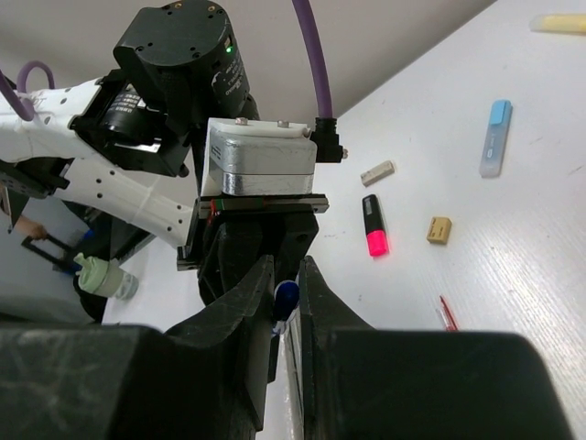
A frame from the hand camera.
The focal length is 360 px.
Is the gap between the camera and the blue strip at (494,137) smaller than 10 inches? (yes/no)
No.
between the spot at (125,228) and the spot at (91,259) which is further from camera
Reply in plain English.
Looks like the spot at (125,228).
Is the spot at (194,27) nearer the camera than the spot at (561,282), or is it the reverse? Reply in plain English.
It looks like the spot at (194,27) is nearer.
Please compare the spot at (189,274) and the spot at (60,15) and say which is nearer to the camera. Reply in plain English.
The spot at (60,15) is closer to the camera.
